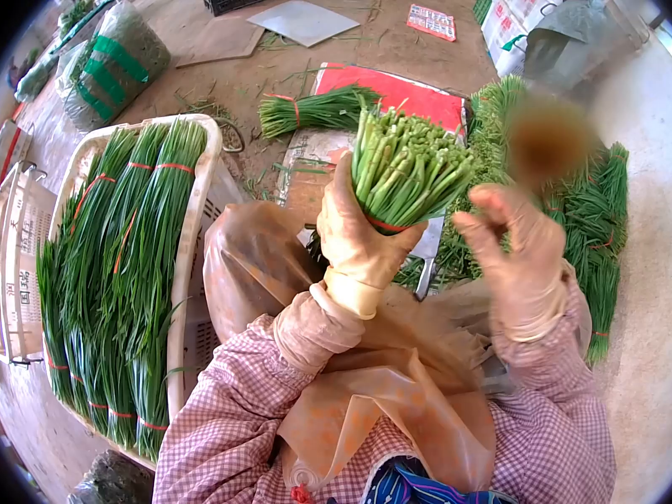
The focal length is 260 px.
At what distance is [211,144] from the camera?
14.24 inches

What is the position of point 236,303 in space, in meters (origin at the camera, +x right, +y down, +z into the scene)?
(-0.121, 0.061, 0.290)

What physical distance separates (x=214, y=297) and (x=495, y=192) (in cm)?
32.9

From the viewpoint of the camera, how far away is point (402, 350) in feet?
0.992

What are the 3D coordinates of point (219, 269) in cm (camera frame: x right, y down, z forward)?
(-14.1, 2.1, 28.7)

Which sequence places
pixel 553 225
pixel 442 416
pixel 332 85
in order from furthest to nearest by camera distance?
pixel 332 85, pixel 442 416, pixel 553 225

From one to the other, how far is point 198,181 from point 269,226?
0.165m

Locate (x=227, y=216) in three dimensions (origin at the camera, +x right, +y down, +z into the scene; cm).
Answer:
(-13.2, -4.3, 29.2)

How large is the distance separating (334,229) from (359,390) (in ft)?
0.630

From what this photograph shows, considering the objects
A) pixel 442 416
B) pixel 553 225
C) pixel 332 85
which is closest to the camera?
pixel 553 225

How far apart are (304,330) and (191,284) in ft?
0.895

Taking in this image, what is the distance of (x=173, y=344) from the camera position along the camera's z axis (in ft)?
1.023

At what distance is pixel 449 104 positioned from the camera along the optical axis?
2.613 feet

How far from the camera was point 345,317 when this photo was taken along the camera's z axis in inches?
9.81

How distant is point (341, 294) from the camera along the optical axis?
258 mm

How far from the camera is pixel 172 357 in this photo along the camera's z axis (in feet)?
1.019

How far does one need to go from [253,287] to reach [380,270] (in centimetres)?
14.6

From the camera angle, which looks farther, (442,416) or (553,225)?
(442,416)

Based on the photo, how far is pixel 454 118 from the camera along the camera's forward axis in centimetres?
78.0

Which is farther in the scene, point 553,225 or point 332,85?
point 332,85

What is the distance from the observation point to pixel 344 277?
0.849ft

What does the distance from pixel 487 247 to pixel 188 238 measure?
375 millimetres
